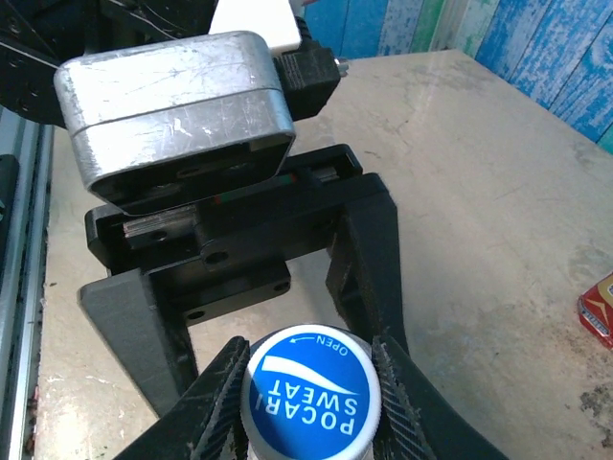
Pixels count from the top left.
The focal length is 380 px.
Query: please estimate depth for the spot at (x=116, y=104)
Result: approx. 2.7 in
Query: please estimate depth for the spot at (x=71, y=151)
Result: approx. 17.3 in
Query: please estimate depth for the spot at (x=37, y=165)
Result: approx. 16.7 in
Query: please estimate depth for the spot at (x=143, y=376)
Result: approx. 4.3 in
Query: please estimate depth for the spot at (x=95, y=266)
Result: approx. 13.3 in
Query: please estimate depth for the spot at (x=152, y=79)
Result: approx. 2.7 in
